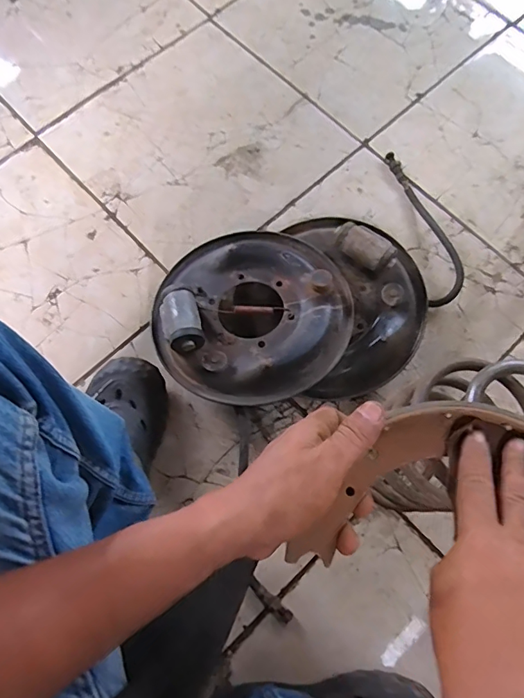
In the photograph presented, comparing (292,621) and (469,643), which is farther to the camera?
(292,621)

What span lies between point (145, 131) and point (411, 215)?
475 mm

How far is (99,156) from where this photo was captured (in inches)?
31.43

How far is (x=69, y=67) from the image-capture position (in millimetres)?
861

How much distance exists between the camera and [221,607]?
0.46m

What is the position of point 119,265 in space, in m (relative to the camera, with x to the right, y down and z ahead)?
(-0.225, -0.132, 0.747)

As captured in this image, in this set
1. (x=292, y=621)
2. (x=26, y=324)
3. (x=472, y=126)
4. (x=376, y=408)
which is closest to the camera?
(x=376, y=408)

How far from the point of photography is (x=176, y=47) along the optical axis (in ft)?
2.87

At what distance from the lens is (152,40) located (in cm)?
87.3

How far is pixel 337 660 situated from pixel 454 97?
902mm

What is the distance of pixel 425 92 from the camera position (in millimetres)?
838

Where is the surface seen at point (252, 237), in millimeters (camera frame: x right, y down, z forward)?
(-14, -166, 703)

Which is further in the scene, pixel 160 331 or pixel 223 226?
pixel 223 226

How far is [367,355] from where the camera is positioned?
0.65m

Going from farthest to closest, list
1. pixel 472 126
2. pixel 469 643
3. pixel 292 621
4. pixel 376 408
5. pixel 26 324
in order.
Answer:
pixel 472 126, pixel 26 324, pixel 292 621, pixel 376 408, pixel 469 643

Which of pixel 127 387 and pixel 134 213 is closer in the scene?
pixel 127 387

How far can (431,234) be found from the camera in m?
0.76

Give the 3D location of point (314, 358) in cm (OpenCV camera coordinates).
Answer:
(6.8, 1.2, 61.1)

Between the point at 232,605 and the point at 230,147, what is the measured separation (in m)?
0.69

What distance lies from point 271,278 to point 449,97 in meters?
0.49

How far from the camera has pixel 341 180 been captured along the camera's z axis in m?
0.78

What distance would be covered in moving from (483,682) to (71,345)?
2.134ft

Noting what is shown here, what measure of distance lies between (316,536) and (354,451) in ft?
0.22
